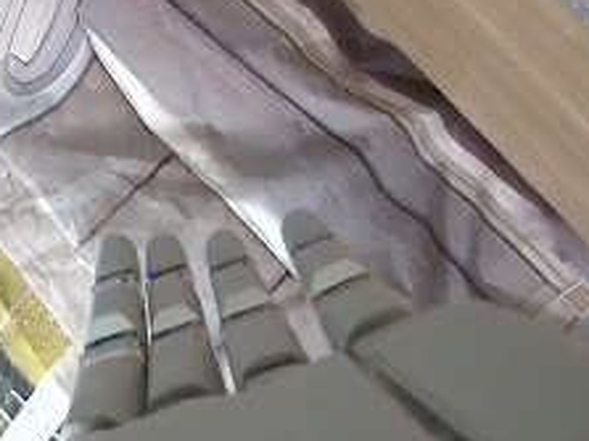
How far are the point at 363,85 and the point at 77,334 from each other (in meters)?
0.371

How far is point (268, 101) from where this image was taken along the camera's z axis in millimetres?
638

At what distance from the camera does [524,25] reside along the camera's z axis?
0.427 m

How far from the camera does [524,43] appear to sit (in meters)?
0.444

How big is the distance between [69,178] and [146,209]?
10.6cm

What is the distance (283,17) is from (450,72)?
0.170 m

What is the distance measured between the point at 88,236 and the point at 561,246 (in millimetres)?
446

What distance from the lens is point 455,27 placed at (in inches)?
20.04

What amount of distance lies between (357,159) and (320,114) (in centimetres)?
5.5

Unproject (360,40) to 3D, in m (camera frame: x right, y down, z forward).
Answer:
(0.057, -0.166, 0.656)

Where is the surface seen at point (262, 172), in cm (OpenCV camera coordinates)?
(-3.7, -4.4, 62.4)

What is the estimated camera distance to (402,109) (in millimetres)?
648

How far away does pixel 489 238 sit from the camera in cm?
63.4

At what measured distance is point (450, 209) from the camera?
2.121ft

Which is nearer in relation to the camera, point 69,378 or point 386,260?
point 69,378

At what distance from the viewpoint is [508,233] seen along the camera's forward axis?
0.631 m

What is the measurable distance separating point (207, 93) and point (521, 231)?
32.4 centimetres

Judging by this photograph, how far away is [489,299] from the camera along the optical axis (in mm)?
621

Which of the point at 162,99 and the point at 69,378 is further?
the point at 162,99

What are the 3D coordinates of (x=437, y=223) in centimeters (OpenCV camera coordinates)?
(12.9, 0.4, 64.5)
